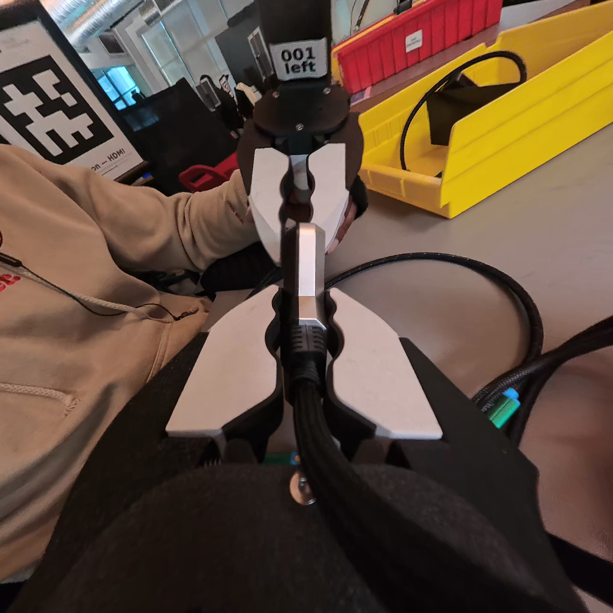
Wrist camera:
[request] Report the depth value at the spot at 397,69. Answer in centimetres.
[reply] Its depth is about 71.7 cm.
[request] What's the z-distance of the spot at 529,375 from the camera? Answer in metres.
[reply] Maybe 0.155 m.
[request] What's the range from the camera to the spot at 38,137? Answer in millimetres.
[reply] I'd estimate 530 mm.
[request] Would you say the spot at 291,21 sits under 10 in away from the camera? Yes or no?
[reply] yes
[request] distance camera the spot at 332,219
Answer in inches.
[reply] Its depth is about 6.7 in.
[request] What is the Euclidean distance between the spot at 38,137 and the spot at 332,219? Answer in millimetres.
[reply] Somewhere around 732 mm.
